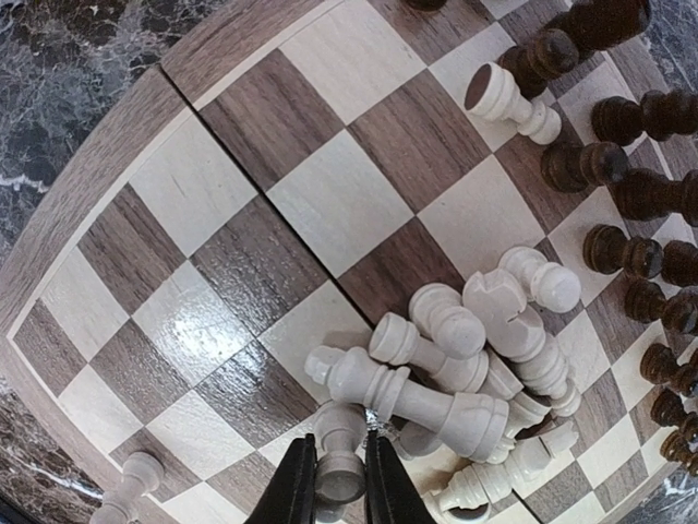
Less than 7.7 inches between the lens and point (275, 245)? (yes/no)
Yes.
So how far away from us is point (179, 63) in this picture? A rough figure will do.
4 inches.
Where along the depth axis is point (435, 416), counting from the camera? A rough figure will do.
3 inches.
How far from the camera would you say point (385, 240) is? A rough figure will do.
4 inches.
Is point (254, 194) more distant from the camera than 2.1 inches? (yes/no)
Yes.
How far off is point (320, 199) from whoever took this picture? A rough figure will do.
4 inches.
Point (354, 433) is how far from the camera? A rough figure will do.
4 inches.
